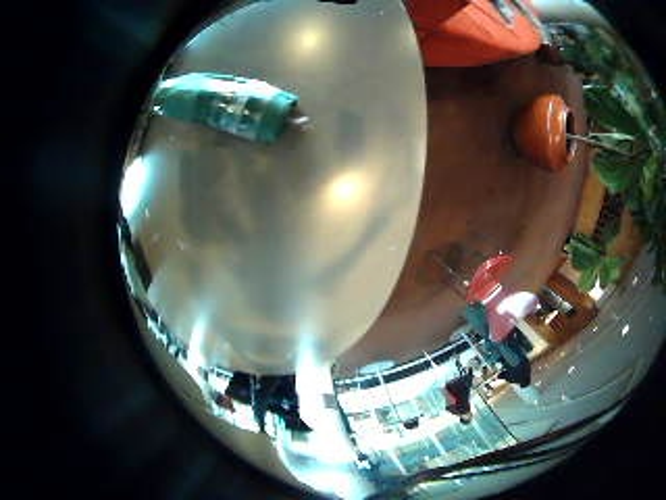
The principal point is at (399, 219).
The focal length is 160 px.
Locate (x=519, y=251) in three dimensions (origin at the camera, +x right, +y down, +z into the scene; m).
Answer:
(1.822, 0.471, 1.991)

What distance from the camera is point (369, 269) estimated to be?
0.164 m

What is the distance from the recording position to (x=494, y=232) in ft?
4.972

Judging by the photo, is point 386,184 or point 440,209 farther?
point 440,209

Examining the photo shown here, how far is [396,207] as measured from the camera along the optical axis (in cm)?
14.6

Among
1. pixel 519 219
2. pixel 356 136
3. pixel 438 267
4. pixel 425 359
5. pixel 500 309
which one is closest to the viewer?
pixel 356 136

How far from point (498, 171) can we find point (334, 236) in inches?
58.48

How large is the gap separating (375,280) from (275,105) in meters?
0.184

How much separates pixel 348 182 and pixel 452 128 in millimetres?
1058

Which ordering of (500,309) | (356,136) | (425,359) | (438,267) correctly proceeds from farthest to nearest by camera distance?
(425,359), (438,267), (500,309), (356,136)

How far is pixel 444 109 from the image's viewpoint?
33.28 inches

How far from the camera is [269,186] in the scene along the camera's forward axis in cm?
9.9

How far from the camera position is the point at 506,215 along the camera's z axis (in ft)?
4.906

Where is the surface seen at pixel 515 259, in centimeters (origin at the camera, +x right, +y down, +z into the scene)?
(179.7, 61.1, 204.6)

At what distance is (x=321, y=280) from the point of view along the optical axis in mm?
148

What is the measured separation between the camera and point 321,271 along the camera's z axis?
14.5 centimetres

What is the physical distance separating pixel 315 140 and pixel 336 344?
0.948 ft

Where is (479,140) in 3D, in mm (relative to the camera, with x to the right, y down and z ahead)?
(603, -600, 1019)

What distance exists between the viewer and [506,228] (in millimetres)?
1588

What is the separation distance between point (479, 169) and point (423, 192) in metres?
0.528

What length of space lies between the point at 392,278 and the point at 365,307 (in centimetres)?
5.8

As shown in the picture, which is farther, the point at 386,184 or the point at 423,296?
the point at 423,296

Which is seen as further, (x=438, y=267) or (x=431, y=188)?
(x=438, y=267)
